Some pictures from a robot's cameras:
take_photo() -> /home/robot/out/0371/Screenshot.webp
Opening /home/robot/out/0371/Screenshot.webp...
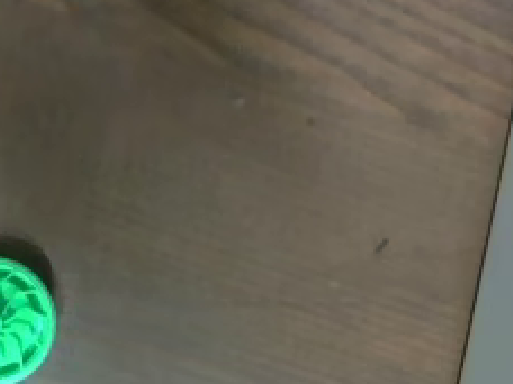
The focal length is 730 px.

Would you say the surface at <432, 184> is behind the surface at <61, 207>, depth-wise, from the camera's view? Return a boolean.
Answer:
True
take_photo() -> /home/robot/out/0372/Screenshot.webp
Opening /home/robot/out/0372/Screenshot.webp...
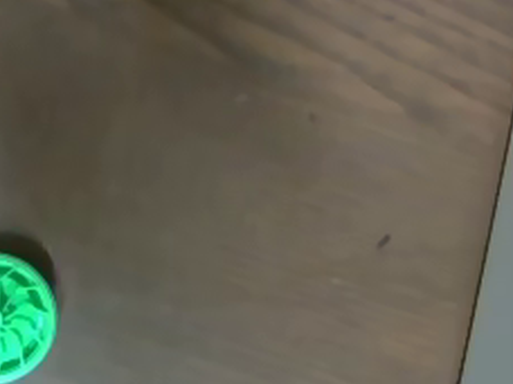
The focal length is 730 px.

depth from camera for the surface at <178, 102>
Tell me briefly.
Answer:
Somewhere near 0.330 metres.
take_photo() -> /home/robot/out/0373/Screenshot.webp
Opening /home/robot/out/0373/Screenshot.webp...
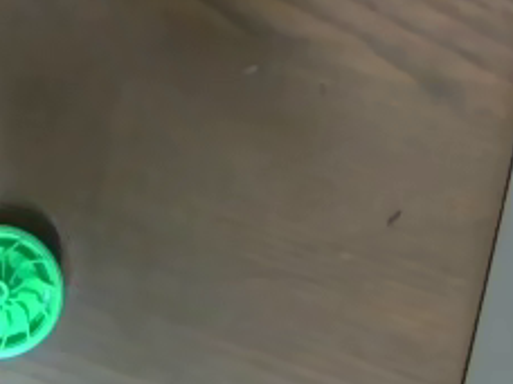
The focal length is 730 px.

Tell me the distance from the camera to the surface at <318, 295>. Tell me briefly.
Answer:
About 0.336 metres.
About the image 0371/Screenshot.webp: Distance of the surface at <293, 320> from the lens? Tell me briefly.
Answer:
Close to 0.336 metres.
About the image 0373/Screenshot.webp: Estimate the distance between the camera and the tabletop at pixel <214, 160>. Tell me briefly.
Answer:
Maybe 0.327 metres.
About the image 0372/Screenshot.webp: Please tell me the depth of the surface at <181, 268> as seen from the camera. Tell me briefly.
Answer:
Close to 0.321 metres.
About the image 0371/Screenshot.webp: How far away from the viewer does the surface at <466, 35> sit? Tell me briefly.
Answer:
Estimated at 0.384 metres.
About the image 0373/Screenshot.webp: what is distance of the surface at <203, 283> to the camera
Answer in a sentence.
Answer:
The camera is 0.319 metres from the surface at <203, 283>.
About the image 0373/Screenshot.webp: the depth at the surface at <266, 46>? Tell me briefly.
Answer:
Approximately 0.340 metres.
